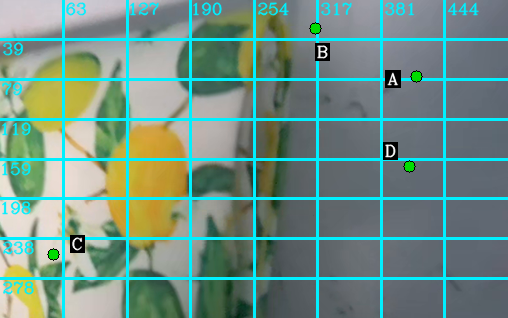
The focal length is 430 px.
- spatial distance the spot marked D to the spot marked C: 8 cm
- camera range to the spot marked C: 9 cm
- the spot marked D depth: 9 cm
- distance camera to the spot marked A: 9 cm
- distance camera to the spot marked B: 10 cm
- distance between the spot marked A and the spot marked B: 2 cm
